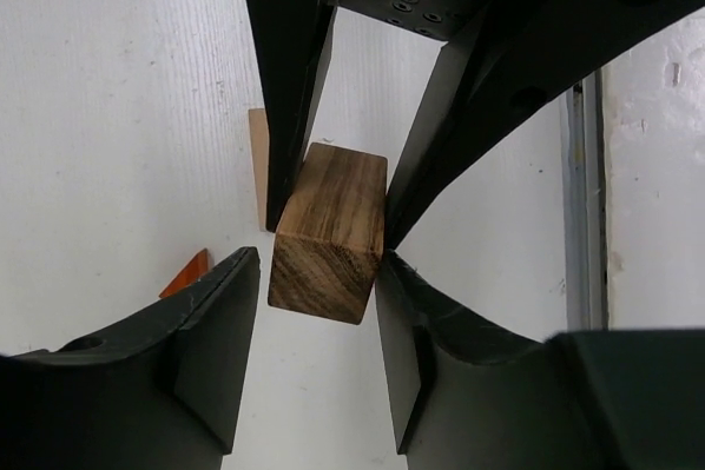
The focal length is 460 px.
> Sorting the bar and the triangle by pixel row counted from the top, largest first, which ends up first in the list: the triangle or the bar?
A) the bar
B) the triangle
B) the triangle
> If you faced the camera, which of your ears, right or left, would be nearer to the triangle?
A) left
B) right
B) right
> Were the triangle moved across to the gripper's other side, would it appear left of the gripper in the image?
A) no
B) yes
A) no
